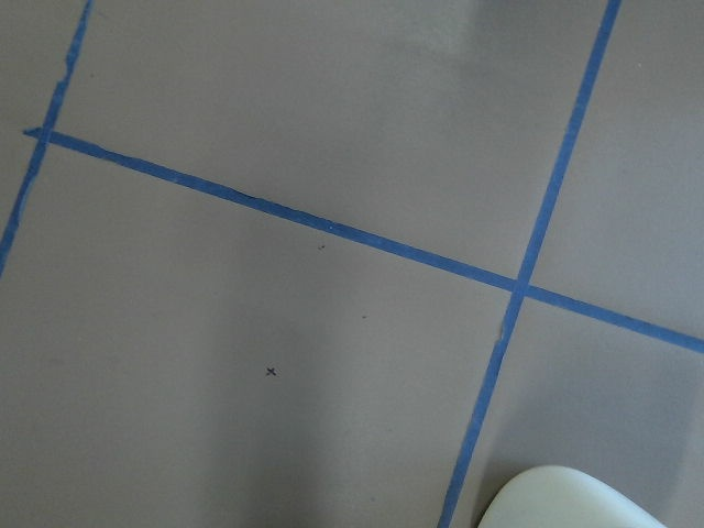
[INFO] the surface at x=4, y=344 z distance from camera: 40.7 centimeters
[INFO] the surface at x=4, y=344 to the surface at x=370, y=53 straight line: 37.6 centimeters
[INFO] real distance the surface at x=112, y=260 to the surface at x=400, y=350: 24.2 centimeters
[INFO] the surface at x=601, y=430 depth from viewpoint: 40.2 centimeters
[INFO] camera depth of the surface at x=400, y=350: 40.4 centimeters
